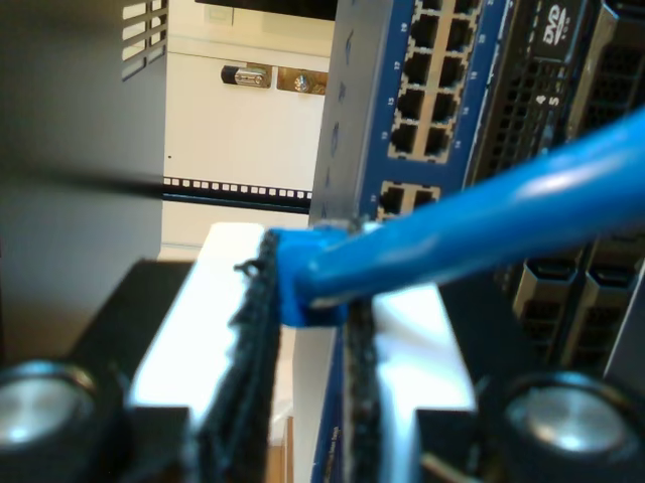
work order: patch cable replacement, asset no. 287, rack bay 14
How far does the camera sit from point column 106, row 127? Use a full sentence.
In this image, the depth of point column 106, row 127 is roughly 17.4 inches.
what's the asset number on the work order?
asset no. 287
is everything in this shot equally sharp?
no, the gripper and the cable up close are blurry while the rack gear behind them is clearer.
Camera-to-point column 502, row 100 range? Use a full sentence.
The photo places point column 502, row 100 at a depth of 10.3 inches.
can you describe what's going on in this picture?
a gripper is holding a thick blue cable up close to the camera. behind it there's a blue-fronted panel with rows of network ports, next to some black computer equipment. a grey metal panel with vent slots is on the left, with a pale wall or cabinet in the background.
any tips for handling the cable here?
hold it gently and don't bend it sharply or yank on it.
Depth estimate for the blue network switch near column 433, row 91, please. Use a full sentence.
Relative to the camera, the blue network switch near column 433, row 91 sits at a depth of 10.4 inches.
